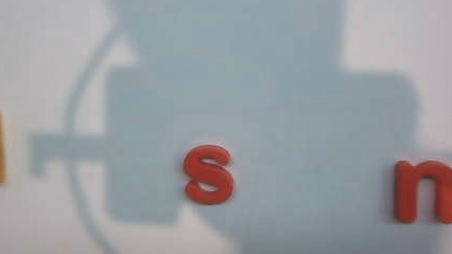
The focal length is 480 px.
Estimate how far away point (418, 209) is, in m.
0.192
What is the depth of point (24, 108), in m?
0.203
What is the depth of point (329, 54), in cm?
18.7
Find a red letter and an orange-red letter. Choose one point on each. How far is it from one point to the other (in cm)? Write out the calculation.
Red letter: pixel (200, 170), depth: about 19.3 cm
Orange-red letter: pixel (410, 175), depth: about 18.5 cm
Difference in the image plane: about 8.0 cm
Depth difference = 19.3 - 18.5 = 0.8 cm
Distance = sqrt(difference in the image plane^2 + depth difference^2) = sqrt(8.0^2 + 0.8^2) = 8.0 cm
